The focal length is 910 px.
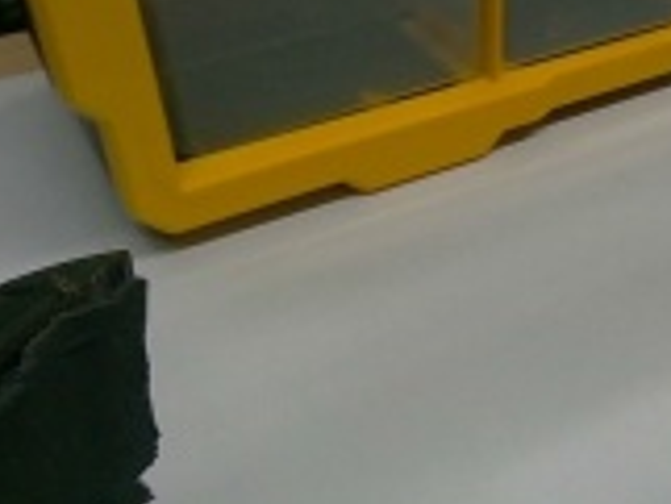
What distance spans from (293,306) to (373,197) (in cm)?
6.0

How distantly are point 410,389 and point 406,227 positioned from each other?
75 millimetres

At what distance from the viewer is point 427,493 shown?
0.221 meters

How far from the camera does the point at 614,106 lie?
359 mm

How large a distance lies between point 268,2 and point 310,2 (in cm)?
1.4

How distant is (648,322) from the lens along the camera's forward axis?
0.848 feet

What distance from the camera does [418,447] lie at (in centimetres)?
23.2

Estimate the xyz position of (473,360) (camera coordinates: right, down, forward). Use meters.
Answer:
(0.039, 0.031, 0.255)

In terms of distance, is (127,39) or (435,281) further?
(435,281)

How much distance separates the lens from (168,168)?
28.9 centimetres

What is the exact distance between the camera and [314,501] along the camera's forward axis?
224 millimetres

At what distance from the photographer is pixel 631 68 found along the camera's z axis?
349 millimetres

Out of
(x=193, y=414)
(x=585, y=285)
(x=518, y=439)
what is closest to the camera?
(x=518, y=439)

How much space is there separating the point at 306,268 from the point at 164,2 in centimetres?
8.9

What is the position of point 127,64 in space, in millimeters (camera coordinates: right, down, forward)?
(-56, -52, 266)

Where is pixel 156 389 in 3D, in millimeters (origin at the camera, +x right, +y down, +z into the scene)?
(-47, 38, 260)

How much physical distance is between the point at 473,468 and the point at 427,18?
159 mm

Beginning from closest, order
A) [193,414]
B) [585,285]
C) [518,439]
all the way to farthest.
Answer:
1. [518,439]
2. [193,414]
3. [585,285]

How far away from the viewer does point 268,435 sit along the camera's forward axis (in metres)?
0.242

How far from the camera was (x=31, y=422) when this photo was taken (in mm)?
78

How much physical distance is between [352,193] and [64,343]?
0.810 ft
